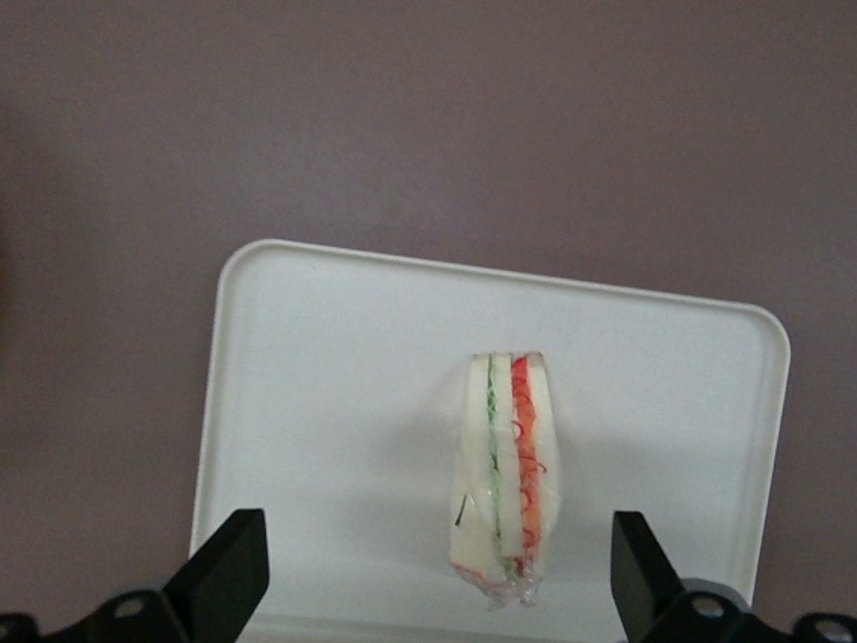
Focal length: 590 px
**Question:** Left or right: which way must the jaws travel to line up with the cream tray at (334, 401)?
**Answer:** left

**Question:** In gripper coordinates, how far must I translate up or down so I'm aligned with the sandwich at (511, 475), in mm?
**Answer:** down: 55 millimetres

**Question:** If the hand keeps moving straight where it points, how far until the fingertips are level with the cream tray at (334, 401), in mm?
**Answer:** 218 millimetres

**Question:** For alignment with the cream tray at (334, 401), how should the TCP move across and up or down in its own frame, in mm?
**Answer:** left: 87 millimetres, then down: 30 millimetres

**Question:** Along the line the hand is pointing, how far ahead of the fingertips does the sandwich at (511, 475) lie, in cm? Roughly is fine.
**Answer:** 16 centimetres

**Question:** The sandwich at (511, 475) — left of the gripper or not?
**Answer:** no

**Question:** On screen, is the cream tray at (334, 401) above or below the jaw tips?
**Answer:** above

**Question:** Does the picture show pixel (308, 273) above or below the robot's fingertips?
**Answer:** above

